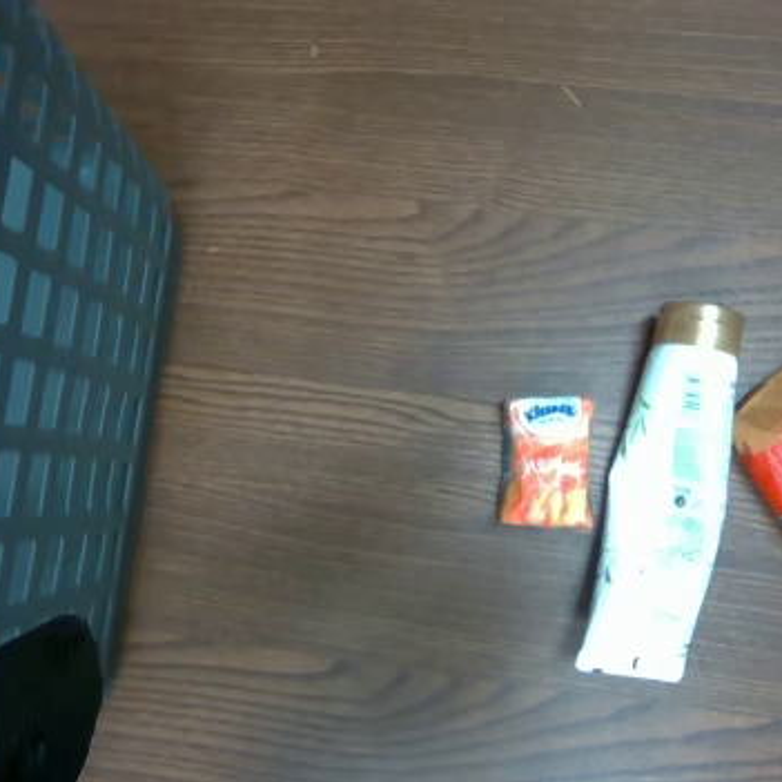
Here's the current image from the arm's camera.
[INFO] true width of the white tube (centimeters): 6.3
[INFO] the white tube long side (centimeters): 20.7
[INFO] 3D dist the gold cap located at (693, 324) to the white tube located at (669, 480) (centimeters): 8.9
